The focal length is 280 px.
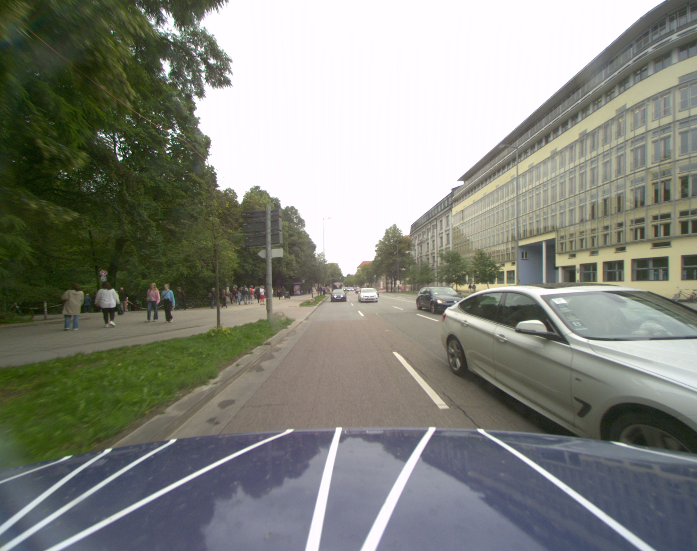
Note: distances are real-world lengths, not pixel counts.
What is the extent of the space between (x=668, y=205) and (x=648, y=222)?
1.55m

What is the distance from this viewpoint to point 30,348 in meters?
6.94

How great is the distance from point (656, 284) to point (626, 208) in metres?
6.98

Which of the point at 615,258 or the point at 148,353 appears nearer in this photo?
the point at 148,353

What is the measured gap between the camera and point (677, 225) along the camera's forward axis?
886 inches

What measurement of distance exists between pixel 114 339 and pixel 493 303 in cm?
1041

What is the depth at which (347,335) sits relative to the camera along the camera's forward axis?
31.5 ft

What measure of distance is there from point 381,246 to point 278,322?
70494mm

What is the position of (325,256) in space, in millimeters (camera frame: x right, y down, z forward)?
(-3526, -2723, 40428)

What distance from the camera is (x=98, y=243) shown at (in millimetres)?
28419

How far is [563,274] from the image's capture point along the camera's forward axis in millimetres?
32545

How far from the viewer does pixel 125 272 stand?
43.2 meters

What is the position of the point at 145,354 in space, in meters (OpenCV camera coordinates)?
(-4.66, 1.82, 6.05)

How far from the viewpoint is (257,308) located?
22.0 meters

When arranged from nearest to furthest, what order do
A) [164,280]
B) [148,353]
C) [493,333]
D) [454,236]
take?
1. [493,333]
2. [148,353]
3. [164,280]
4. [454,236]

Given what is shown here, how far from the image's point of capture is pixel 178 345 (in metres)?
6.96

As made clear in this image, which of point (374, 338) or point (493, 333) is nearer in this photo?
point (493, 333)

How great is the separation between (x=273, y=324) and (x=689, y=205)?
103 ft

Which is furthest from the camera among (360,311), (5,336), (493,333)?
(360,311)

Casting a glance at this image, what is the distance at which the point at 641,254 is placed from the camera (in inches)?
956

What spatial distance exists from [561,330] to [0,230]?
275 inches

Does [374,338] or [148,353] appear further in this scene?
[374,338]

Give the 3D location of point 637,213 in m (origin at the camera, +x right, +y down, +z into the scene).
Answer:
(24.51, -5.16, 24.71)
